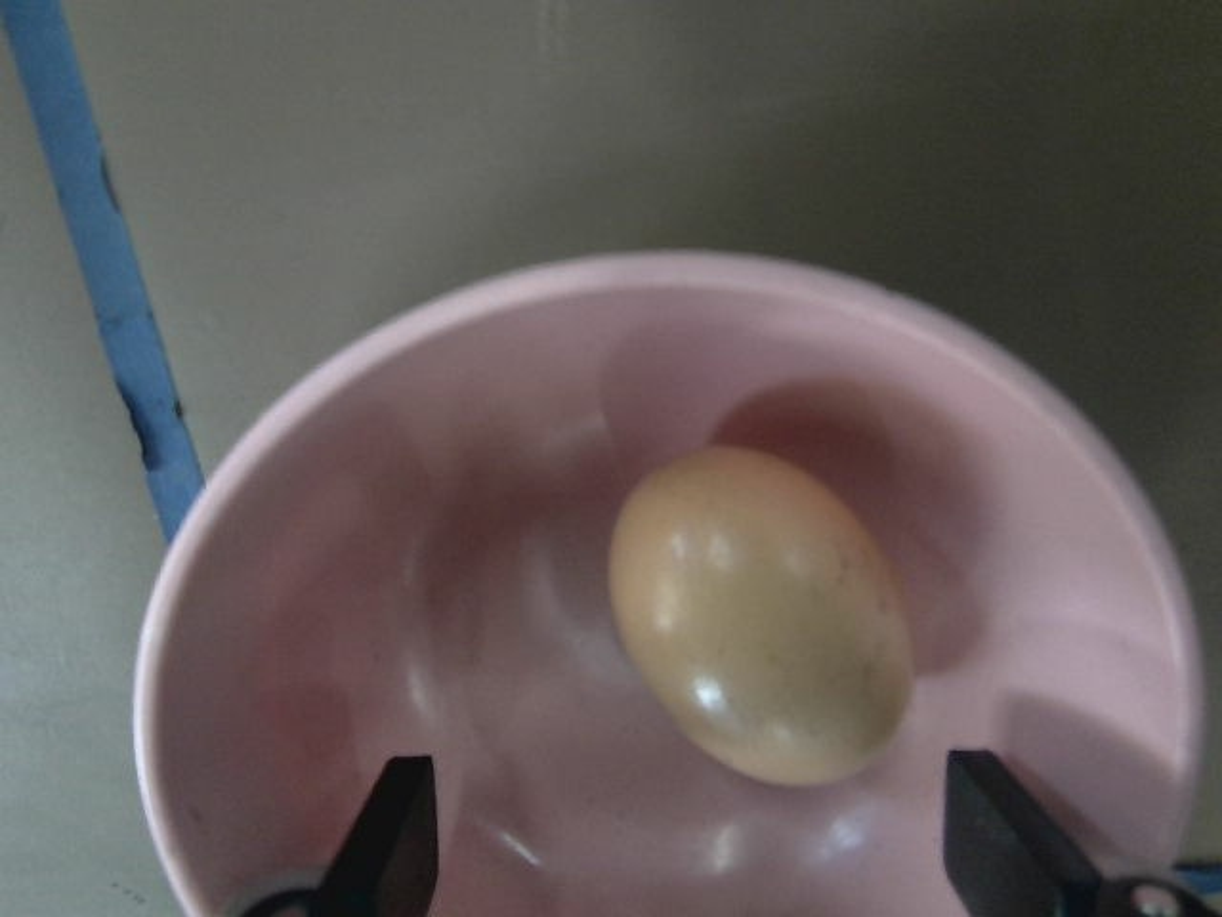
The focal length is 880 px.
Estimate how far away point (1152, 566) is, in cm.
10.5
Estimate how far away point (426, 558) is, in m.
0.151
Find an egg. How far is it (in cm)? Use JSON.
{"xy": [760, 625], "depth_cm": 12.7}
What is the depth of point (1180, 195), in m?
0.143
